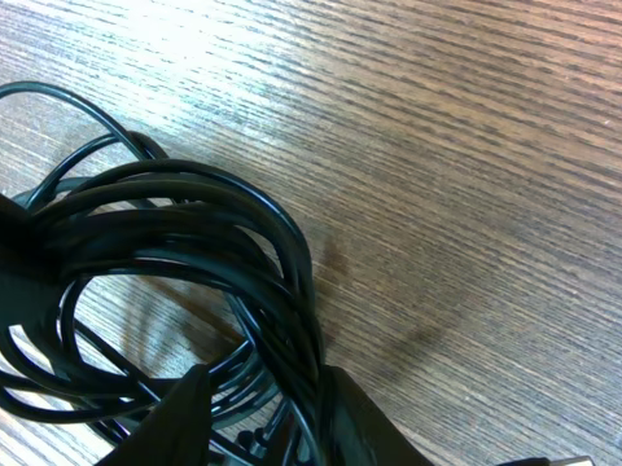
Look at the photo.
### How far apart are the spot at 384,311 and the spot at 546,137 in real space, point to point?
approximately 2.6 inches

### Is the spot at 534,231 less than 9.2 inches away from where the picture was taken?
yes

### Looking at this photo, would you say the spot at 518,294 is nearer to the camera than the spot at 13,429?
yes

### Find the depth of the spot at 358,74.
approximately 5.1 inches

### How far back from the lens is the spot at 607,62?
approximately 4.5 inches

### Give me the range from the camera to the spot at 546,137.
approximately 4.7 inches

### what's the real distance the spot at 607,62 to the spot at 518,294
approximately 2.5 inches

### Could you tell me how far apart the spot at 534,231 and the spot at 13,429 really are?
approximately 8.4 inches

